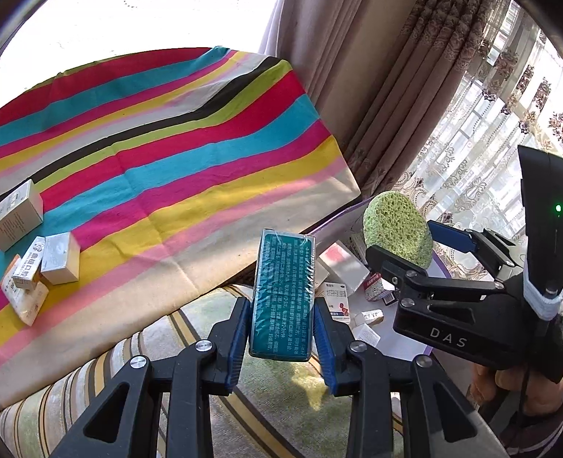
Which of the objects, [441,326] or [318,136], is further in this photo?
[318,136]

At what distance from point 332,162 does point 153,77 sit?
20.61 inches

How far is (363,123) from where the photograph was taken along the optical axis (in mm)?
917

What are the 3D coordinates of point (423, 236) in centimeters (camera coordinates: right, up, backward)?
(12.8, -0.5, -17.4)

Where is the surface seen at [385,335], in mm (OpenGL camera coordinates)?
(194, -193, -352)

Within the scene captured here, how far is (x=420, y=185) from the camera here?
966mm

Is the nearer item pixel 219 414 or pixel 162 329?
pixel 219 414

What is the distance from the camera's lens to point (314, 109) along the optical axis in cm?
42.1

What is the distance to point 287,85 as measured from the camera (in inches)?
16.37

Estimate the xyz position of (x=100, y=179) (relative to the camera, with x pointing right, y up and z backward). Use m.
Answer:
(-0.274, 0.081, -0.257)

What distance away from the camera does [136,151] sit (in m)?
0.315

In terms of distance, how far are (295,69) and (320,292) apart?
48.7cm

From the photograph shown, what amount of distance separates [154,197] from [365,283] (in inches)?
15.29

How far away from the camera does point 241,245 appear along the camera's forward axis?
26.2 centimetres

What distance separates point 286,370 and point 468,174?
3.539ft

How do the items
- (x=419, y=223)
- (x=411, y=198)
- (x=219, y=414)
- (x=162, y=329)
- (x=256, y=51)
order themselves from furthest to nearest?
(x=411, y=198), (x=256, y=51), (x=419, y=223), (x=162, y=329), (x=219, y=414)

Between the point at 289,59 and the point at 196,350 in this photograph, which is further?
the point at 289,59

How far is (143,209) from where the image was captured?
250mm

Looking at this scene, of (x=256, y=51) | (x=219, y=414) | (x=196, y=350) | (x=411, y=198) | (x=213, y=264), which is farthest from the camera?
(x=411, y=198)

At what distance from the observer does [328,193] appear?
0.379 metres

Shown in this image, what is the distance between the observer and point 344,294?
0.341 metres

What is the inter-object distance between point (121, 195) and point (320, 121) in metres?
0.384

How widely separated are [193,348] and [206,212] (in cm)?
22.6
